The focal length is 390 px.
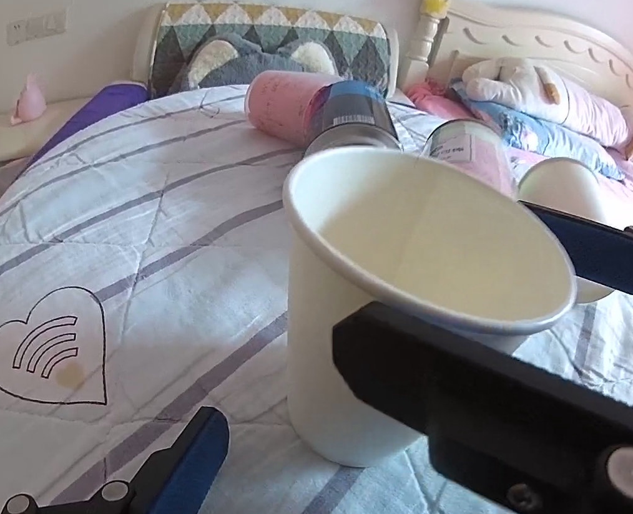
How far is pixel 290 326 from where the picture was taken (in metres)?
0.095

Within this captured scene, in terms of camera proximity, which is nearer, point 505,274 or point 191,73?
point 505,274

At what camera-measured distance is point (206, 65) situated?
0.846 metres

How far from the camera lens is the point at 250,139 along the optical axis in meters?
0.310

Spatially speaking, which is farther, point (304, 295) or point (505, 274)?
point (505, 274)

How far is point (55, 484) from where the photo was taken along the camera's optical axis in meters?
0.090

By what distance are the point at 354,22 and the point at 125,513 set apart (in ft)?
4.009

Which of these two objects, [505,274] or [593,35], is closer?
[505,274]

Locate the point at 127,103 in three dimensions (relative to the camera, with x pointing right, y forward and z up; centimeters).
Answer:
(-45.2, 78.4, 37.2)

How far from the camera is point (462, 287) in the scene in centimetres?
11.1

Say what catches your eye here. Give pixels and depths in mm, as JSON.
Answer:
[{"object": "striped quilted cloth", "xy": [136, 244], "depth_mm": 186}]

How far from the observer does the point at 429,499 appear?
0.354 feet

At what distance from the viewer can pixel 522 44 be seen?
44.08 inches

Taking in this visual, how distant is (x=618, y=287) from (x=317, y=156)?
9.7 cm

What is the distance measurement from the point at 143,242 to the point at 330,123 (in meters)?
0.124

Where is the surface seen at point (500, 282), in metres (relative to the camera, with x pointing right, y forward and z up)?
(0.052, 0.101, -0.006)

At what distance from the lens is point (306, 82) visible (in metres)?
0.289

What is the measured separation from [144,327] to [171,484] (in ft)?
0.281
